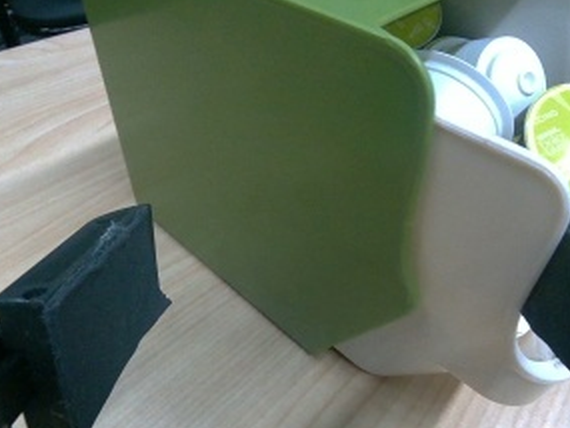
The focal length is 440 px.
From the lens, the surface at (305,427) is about 15 centimetres away.
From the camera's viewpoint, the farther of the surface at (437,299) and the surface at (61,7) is the surface at (61,7).
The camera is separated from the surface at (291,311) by 16 centimetres.
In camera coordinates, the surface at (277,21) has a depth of 10 centimetres.
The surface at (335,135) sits 10 centimetres from the camera.
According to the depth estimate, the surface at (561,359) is 8 centimetres from the camera.
